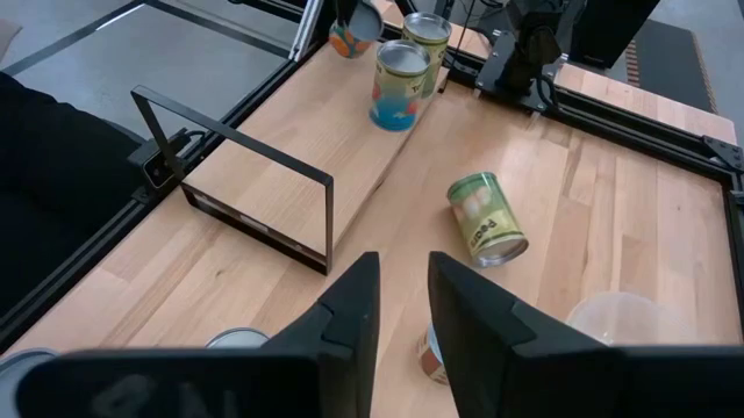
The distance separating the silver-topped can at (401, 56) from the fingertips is 0.407 metres.
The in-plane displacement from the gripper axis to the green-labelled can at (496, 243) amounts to 0.129 metres to the right and 0.126 metres down.
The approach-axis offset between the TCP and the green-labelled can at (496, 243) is 0.279 metres.
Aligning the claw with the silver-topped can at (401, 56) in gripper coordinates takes 0.027 metres to the right and 0.069 metres up.
